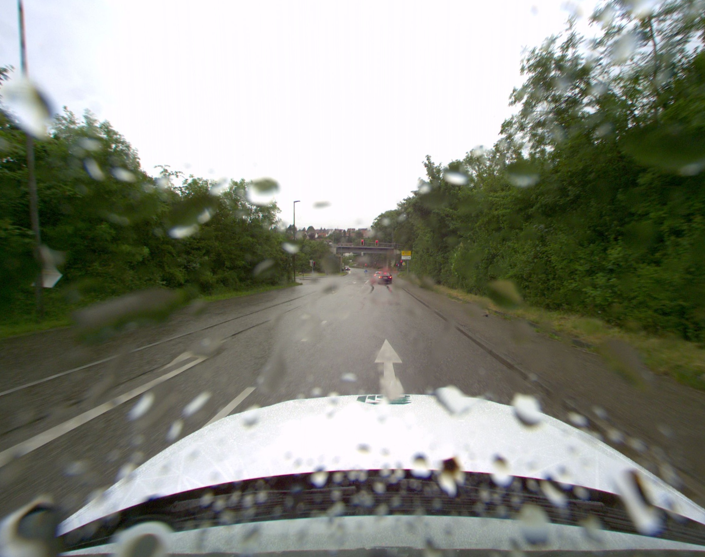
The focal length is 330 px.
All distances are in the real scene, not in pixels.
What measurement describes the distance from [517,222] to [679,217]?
8.60 meters

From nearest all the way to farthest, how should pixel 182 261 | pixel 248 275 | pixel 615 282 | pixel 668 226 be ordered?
pixel 668 226 → pixel 615 282 → pixel 182 261 → pixel 248 275

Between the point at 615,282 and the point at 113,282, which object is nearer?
the point at 615,282

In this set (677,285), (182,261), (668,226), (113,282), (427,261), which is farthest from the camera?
(427,261)

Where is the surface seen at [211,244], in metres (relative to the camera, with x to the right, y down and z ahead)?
(-8.98, -2.16, 21.76)

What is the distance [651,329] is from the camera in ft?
20.8

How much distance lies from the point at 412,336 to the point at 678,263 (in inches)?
207

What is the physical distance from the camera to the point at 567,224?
10121mm

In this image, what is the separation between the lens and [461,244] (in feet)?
71.7

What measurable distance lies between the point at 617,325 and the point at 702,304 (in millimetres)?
2235

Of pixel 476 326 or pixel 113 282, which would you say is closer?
pixel 476 326

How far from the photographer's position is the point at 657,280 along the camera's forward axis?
5.97 metres

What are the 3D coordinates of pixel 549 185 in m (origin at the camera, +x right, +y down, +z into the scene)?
(6.23, -2.89, 9.73)

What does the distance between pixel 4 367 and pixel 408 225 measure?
61421 millimetres

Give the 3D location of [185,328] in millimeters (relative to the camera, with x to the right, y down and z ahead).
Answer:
(-4522, 1347, 9394)

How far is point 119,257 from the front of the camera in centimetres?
1649

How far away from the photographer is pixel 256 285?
28.7 meters

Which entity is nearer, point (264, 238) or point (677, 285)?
point (677, 285)

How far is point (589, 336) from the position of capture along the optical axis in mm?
6749

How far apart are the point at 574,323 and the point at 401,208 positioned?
62932 mm

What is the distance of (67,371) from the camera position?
18.3 ft

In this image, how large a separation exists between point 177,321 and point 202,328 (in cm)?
212

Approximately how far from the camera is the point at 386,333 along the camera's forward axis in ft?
26.9
